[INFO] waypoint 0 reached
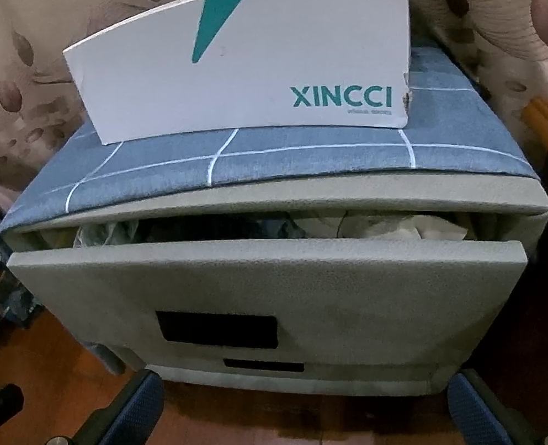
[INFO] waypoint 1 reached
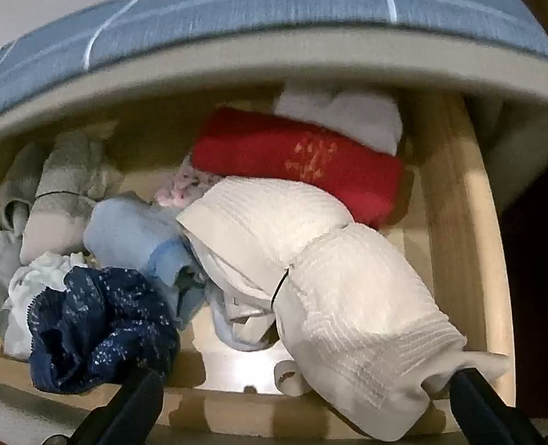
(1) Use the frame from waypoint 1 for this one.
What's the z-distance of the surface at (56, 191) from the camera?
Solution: I'd estimate 274mm.
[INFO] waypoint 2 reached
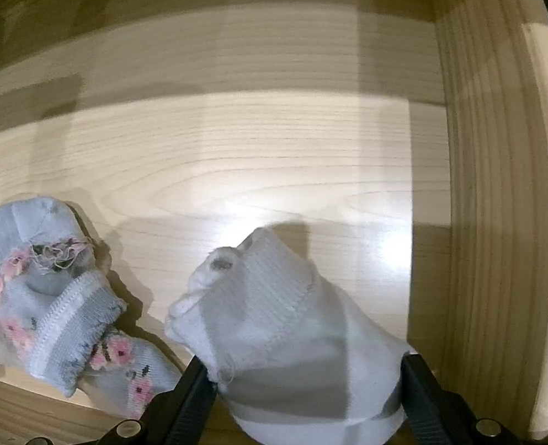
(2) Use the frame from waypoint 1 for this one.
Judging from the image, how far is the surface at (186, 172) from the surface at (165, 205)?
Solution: Straight line: 30mm.
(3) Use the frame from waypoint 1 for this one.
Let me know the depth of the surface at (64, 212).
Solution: The depth is 264mm.
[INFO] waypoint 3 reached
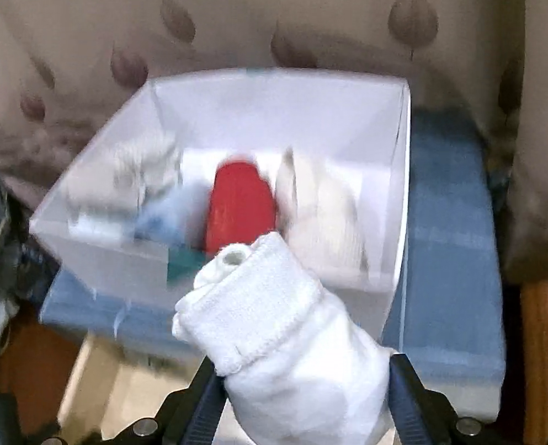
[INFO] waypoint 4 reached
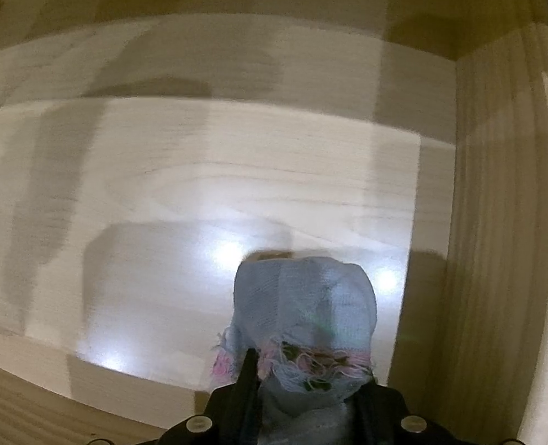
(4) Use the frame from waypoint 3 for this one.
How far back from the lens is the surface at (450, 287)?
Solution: 259mm from the camera.
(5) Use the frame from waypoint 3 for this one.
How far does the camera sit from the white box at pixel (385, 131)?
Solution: Estimated at 337mm.
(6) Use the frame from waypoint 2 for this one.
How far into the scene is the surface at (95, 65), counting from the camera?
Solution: Close to 153mm.
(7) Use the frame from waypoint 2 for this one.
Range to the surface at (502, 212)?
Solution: It's about 95mm away.
